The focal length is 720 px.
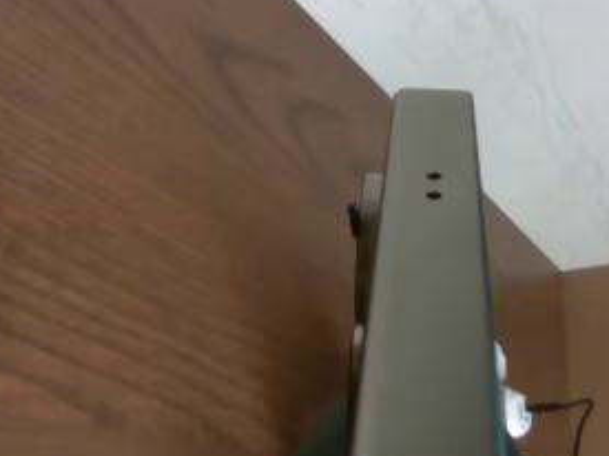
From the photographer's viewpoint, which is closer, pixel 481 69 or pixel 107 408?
pixel 107 408

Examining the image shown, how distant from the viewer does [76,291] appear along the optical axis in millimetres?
385

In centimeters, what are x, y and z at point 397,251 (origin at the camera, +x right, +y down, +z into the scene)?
(1.2, 0.3, 9.0)

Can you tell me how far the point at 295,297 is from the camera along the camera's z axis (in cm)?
54.3

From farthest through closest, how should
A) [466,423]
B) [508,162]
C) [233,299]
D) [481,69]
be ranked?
[508,162]
[481,69]
[233,299]
[466,423]

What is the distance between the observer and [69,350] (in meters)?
0.38

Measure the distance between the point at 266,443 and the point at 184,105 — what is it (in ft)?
0.74

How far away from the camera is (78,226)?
391 mm

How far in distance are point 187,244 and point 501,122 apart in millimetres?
439

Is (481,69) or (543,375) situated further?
(543,375)

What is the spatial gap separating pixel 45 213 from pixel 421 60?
1.331 feet

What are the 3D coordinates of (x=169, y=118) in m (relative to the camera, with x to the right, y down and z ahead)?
(-0.081, -0.068, 0.455)

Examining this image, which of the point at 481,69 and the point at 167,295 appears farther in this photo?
the point at 481,69

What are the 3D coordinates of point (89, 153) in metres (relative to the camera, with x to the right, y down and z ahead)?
(-0.112, -0.040, 0.402)

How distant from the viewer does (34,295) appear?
364mm

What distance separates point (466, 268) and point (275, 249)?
44.3 cm

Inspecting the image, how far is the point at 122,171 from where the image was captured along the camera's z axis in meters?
0.42

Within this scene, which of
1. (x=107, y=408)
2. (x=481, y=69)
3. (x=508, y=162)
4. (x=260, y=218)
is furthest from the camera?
(x=508, y=162)

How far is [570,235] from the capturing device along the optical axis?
1.06 metres

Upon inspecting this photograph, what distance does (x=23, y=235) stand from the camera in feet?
1.19

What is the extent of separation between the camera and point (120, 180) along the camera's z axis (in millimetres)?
417

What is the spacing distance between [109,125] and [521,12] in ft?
1.19

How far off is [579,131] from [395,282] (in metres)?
0.76
